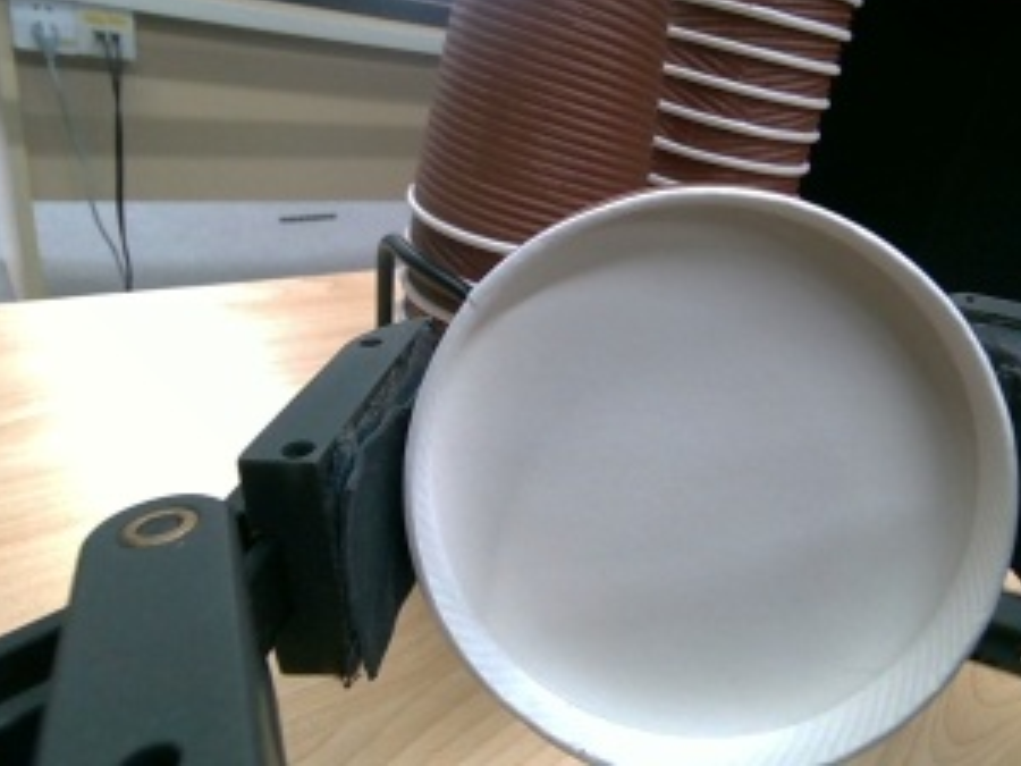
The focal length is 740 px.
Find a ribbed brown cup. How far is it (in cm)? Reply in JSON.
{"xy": [542, 117], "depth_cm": 22.8}
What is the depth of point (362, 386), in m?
0.09
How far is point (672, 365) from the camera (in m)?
0.09
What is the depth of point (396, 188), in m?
1.81
